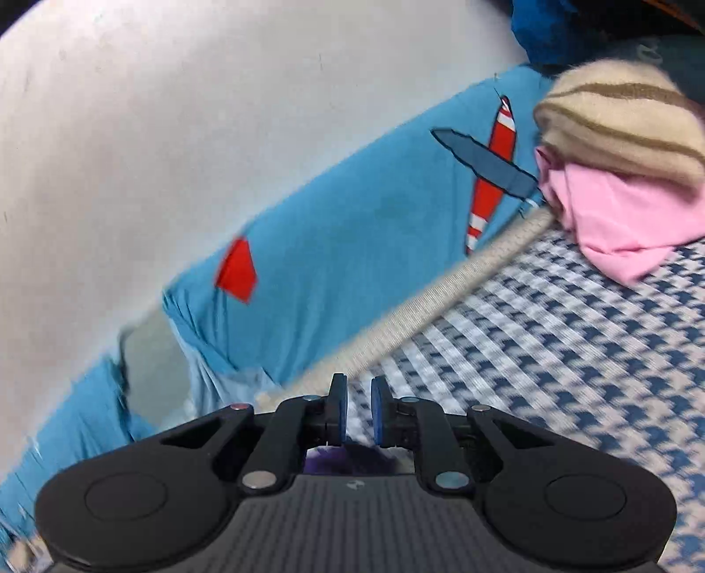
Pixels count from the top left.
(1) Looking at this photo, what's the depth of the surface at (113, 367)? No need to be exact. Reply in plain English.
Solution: Around 32 centimeters.
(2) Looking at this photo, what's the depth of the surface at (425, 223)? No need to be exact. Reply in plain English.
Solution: The camera is 33 centimeters from the surface at (425, 223).
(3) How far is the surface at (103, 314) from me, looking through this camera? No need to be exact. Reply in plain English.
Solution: Roughly 37 centimeters from the viewpoint.
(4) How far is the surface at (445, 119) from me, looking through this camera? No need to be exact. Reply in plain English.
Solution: Around 32 centimeters.
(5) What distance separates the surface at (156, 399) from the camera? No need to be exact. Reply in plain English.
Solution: Close to 33 centimeters.
